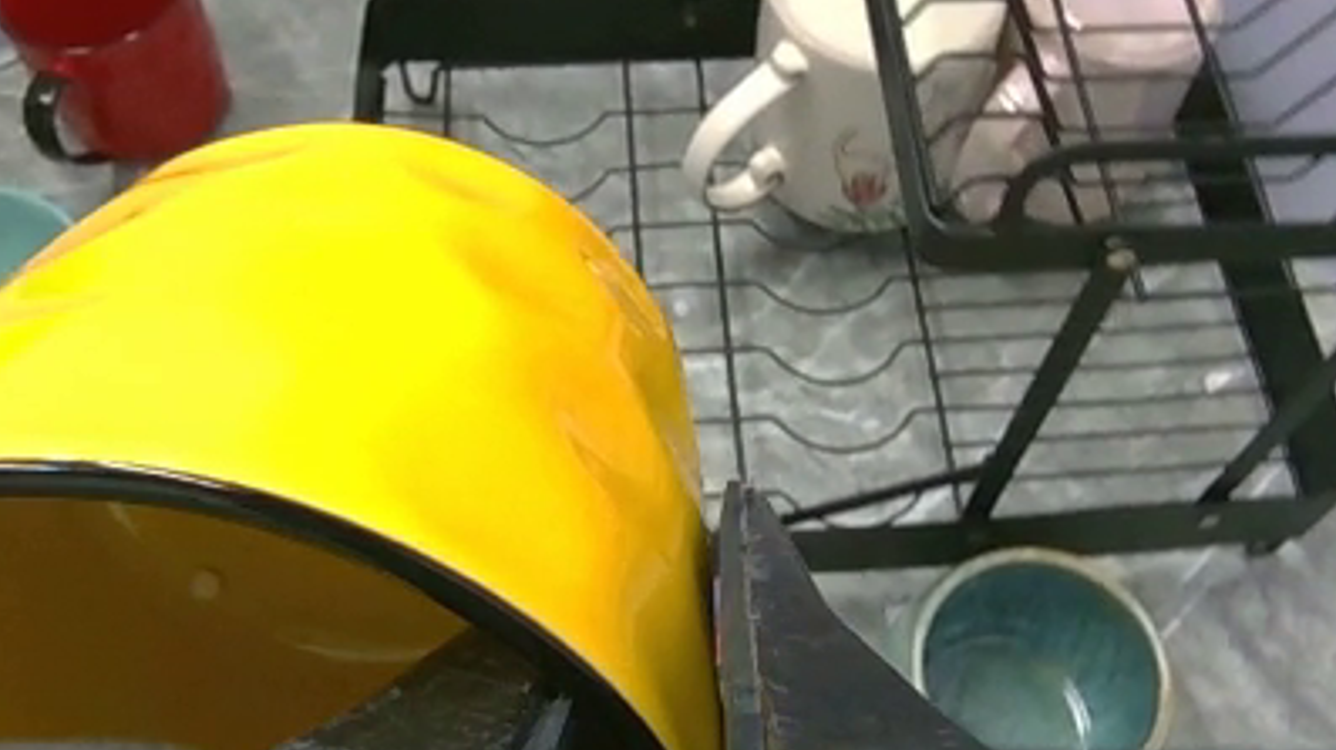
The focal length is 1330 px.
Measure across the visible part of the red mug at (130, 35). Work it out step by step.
Actual size ≈ 7.7 cm
Edge pixels: (29, 63), (202, 16)
Size in pixels = sqrt((202 - 29)^2 + (63 - 16)^2) = 179 px
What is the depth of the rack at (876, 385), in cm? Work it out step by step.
Actual size ≈ 46.6 cm
Edge pixels: (359, 73), (1304, 529)
Size in pixels = sqrt((1304 - 359)^2 + (529 - 73)^2) = 1049 px
Distance from the camera = focal length * actual size / size in pixels = 1330 * 46.6 / 1049 = 59.1 cm
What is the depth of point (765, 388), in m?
0.587
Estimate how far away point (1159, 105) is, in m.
0.572
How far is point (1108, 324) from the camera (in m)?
0.628
